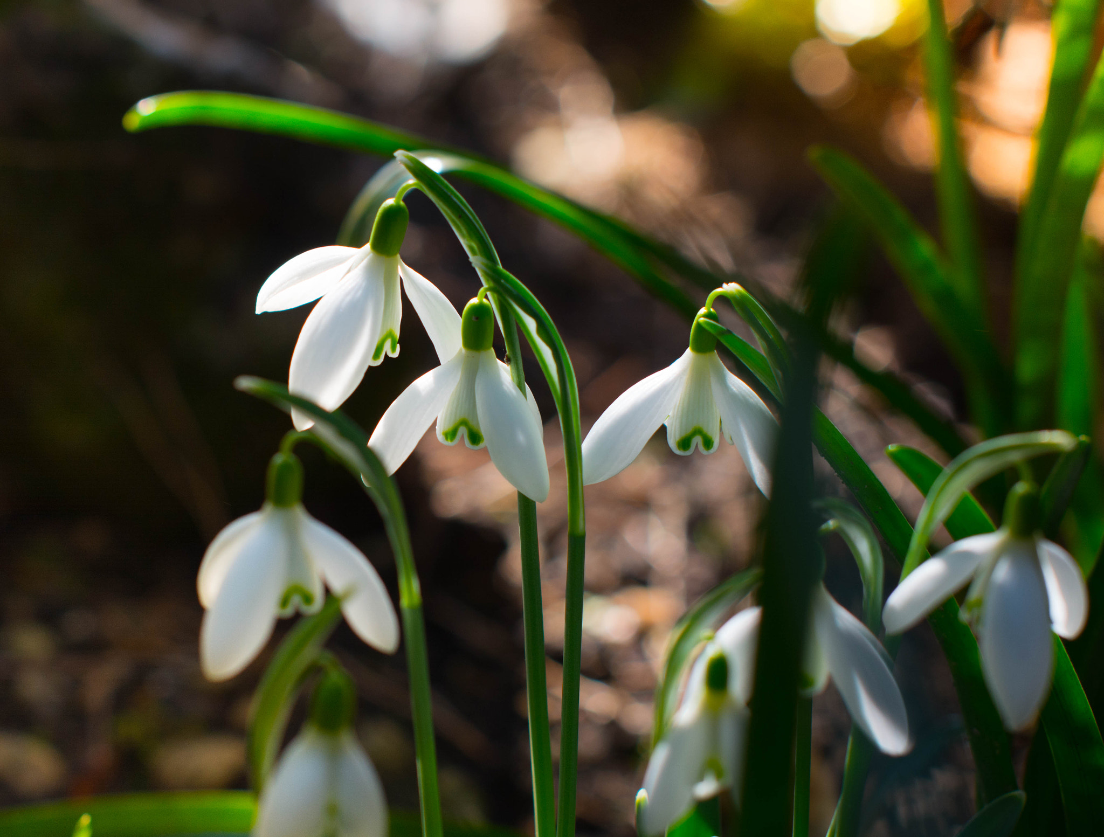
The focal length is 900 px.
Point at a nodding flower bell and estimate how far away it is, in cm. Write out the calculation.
Position in the image: (1004, 602)
Opposite edges: (1013, 487), (1035, 717)
Apparent span = sqrt((1035 - 1013)^2 + (717 - 487)^2) = 231 px
Physical span ≈ 2.6 cm
Depth = focal length * physical span / apparent span = 900 * 2.6 / 231 = 10.1 cm
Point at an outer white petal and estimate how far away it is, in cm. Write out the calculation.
Position in the image: (1016, 636)
Opposite edges: (1016, 546), (1018, 729)
Apparent span = sqrt((1018 - 1016)^2 + (729 - 546)^2) = 183 px
Physical span ≈ 2.0 cm
Depth = focal length * physical span / apparent span = 900 * 2.0 / 183 = 9.8 cm
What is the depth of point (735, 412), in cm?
11.7
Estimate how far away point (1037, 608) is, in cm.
10.0
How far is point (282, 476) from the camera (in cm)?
11.0
